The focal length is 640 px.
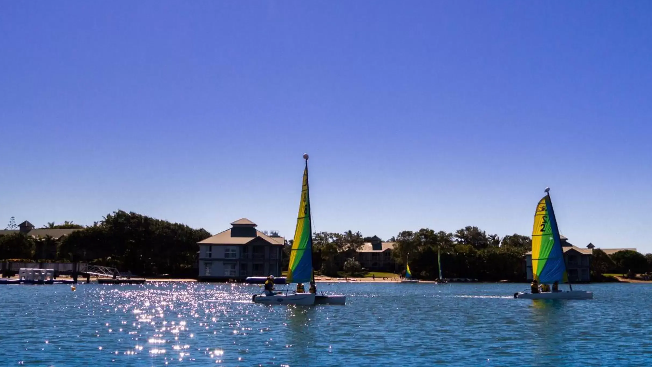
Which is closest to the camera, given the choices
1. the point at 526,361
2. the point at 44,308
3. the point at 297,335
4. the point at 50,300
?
the point at 526,361

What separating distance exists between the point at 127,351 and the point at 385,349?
10.7 m

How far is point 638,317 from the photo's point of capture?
43969 mm

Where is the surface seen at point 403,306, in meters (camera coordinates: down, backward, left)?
(10.37, -53.63, -6.56)

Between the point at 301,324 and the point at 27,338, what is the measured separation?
48.3 feet

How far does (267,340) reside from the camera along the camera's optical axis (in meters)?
30.3

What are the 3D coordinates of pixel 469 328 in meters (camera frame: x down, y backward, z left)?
(8.19, -36.01, -8.10)

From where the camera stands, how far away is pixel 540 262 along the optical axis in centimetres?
6249

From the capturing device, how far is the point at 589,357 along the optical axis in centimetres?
2579

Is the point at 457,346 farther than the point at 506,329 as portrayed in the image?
No

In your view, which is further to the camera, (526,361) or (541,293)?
(541,293)

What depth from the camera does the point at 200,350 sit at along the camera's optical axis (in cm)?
2668

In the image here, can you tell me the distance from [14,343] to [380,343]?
52.5 feet

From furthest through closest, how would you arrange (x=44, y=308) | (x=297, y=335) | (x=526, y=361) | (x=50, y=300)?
1. (x=50, y=300)
2. (x=44, y=308)
3. (x=297, y=335)
4. (x=526, y=361)

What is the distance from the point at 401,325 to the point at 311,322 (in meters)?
5.40

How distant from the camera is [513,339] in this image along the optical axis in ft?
102

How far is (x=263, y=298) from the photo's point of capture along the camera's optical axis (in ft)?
171

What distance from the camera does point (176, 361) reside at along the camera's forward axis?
23.7 metres

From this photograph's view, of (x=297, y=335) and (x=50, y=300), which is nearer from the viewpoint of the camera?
(x=297, y=335)

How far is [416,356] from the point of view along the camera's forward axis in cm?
2548

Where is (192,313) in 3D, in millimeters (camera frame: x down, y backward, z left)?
(9190, -45205, 9410)

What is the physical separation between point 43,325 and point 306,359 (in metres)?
18.0

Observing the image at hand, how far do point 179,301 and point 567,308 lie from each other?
33.6 metres
